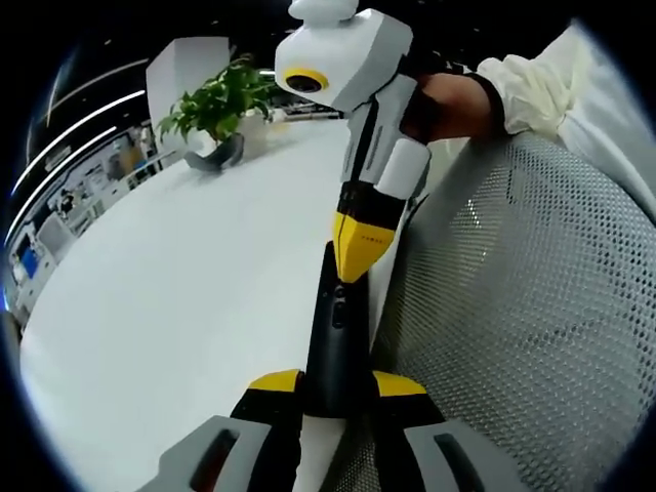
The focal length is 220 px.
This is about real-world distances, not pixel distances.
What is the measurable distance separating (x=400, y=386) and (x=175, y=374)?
6.32 inches

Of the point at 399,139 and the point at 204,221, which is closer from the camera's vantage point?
the point at 399,139

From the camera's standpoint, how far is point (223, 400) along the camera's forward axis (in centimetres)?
10.7

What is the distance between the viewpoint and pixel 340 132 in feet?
2.420

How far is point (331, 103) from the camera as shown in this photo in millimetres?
118

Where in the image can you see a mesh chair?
[523,308]

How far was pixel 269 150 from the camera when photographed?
57.6 centimetres

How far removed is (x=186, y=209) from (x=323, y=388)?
15.36 inches

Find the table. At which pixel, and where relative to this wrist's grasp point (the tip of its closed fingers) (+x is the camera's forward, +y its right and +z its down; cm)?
(186, 296), offset (4.8, -14.9, -1.7)

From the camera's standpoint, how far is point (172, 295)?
0.568ft

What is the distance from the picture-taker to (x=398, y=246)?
0.214m

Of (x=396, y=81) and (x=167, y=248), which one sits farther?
(x=167, y=248)

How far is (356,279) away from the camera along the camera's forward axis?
14.4 cm

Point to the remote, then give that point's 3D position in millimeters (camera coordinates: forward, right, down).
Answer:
(336, 338), at (122, -2, 45)

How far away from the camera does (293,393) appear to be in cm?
8.0

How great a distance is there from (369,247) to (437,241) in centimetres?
7.5

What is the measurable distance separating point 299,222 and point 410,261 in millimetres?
138

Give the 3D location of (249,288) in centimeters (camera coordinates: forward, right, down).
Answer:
(18.0, -8.0, 2.3)

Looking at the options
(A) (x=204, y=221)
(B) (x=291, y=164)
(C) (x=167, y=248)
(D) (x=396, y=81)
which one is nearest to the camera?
(D) (x=396, y=81)

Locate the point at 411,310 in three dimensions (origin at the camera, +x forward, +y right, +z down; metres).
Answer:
(0.153, 0.054, 0.036)
